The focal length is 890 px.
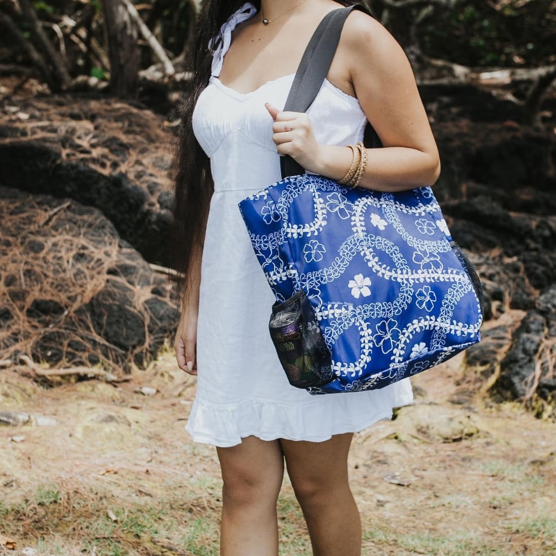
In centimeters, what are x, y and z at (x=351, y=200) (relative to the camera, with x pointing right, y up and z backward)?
(16, 17, -196)

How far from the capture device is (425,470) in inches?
148

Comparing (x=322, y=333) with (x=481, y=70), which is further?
(x=481, y=70)

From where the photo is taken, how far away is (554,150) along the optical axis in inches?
269

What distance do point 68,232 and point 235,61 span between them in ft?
10.0

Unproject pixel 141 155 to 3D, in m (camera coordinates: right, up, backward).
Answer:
(-0.87, 0.79, -5.76)

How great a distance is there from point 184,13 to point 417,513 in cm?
750

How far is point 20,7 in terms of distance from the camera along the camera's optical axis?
23.9ft

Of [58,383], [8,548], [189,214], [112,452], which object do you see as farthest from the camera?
[58,383]

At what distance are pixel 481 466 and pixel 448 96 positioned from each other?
17.3 ft

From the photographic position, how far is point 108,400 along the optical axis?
13.8 ft

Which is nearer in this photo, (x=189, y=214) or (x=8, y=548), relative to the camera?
(x=189, y=214)

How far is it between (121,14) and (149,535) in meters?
4.77

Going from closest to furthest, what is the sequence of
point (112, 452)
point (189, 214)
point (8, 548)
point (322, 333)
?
point (322, 333) < point (189, 214) < point (8, 548) < point (112, 452)

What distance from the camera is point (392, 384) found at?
228 centimetres

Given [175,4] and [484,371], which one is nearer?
[484,371]

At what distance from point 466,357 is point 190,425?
2.85m

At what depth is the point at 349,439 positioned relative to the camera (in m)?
2.23

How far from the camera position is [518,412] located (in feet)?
14.3

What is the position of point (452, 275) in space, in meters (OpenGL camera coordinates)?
(0.39, 0.01, -1.99)

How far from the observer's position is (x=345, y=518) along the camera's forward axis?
2.30m

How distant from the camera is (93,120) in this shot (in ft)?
20.4

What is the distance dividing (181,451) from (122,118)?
325 cm
